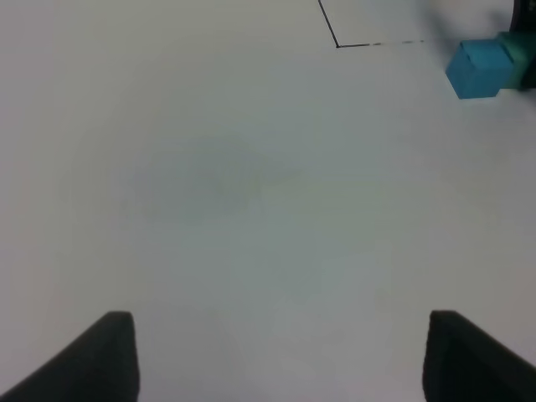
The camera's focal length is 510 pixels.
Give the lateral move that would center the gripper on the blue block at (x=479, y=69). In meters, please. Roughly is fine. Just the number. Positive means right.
0.18
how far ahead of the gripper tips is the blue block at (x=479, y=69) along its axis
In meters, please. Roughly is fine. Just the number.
0.35
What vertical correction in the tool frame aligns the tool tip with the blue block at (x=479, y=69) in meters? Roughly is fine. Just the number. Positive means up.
0.01
